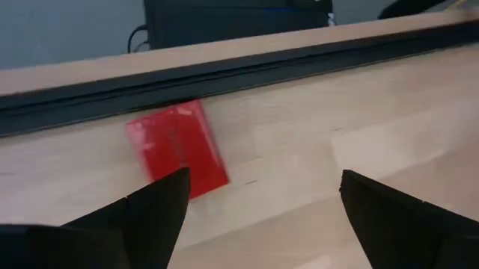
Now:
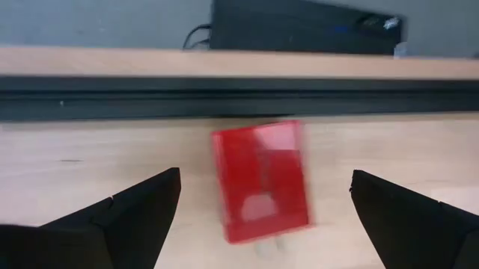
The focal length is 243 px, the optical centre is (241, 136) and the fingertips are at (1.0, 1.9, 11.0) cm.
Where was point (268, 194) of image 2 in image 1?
[185, 166]
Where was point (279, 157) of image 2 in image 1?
[187, 134]
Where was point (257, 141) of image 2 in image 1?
[166, 124]
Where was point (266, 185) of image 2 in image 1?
[181, 159]
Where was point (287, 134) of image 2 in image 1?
[190, 113]
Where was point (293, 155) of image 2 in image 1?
[199, 130]
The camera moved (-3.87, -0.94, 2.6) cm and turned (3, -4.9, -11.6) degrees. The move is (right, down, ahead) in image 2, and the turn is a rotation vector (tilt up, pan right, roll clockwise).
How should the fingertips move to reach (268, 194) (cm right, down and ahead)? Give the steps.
In image 1: (185, 166)
Lens distortion: small
Without the rotation = (185, 166) rotated by (-3, 4.9, 11.6) degrees = (200, 169)
Parallax in x = 200 - 268 = -68 px
Pixels from centre = 200 - 241 = -41 px
Depth = (focal length · move right - pixels from centre · move ahead) / parallax = (243 · (-3.87) - (-41) · 2.6) / (-68) = (-940.41 - (-106.6)) / (-68) = -833.81 / (-68) = 12.3 cm
Right of the camera = (x - centre x) · depth / focal length = (268 - 241) · 12.3 / 243 = 1.4 cm
Down from the camera = (y - centre y) · depth / focal length = (194 - 136) · 12.3 / 243 = 2.9 cm
Offset = (right, down, depth) - fingertips = (1.4, 2.9, 12.3) - (1.0, 1.9, 11.0) = (0.4, 1.0, 1.3) cm
If I closed now, would that point be between the fingertips? maybe
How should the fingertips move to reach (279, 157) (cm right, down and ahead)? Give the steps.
In image 1: (187, 134)
Lens distortion: small
Without the rotation = (187, 134) rotated by (-3, 4.9, 11.6) degrees = (209, 138)
Parallax in x = 209 - 279 = -70 px
Pixels from centre = 209 - 241 = -32 px
Depth = (focal length · move right - pixels from centre · move ahead) / parallax = (243 · (-3.87) - (-32) · 2.6) / (-70) = (-940.41 - (-83.2)) / (-70) = -857.21 / (-70) = 12.2 cm
Right of the camera = (x - centre x) · depth / focal length = (279 - 241) · 12.2 / 243 = 1.9 cm
Down from the camera = (y - centre y) · depth / focal length = (157 - 136) · 12.2 / 243 = 1.1 cm
Offset = (right, down, depth) - fingertips = (1.9, 1.1, 12.2) - (1.0, 1.9, 11.0) = (0.9, -0.8, 1.2) cm
If I closed now, would that point be between the fingertips? maybe
